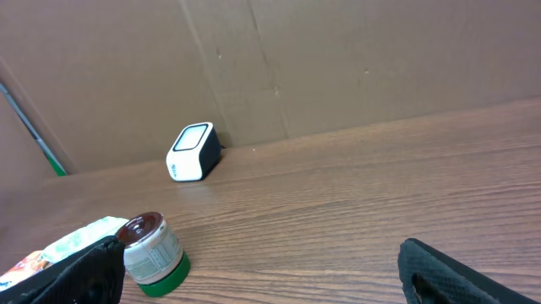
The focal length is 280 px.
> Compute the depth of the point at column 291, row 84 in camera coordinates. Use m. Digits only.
0.595
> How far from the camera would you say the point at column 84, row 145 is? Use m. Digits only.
0.875
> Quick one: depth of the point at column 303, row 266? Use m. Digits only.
0.312
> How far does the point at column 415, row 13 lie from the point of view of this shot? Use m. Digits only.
0.477
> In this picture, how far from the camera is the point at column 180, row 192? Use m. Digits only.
0.564
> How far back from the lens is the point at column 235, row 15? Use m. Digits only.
0.554
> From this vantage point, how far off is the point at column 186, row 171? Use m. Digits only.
0.583
